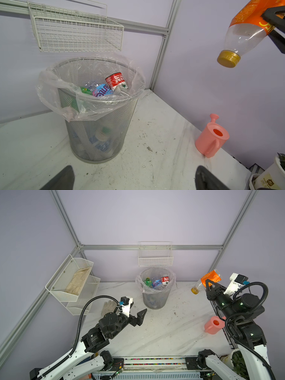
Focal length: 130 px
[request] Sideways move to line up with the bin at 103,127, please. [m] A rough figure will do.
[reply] Left: 0.08m.
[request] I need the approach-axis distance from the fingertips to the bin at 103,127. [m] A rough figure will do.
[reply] 0.21m.
